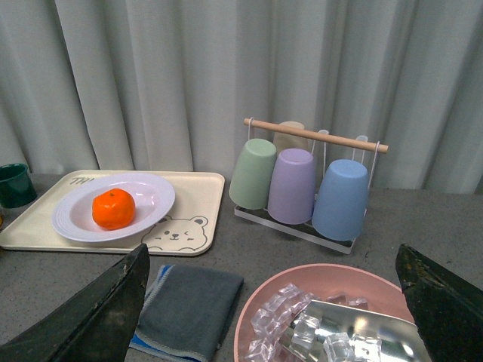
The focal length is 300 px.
In the gripper's camera frame: up or down to point at the grey cloth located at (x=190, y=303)? down
What is the distance between the camera and the grey cloth? (Unit: centimetres) 39.8 cm
State the lateral offset of the grey cloth with respect to the gripper tips. (Unit: centimetres) left 7.7 cm
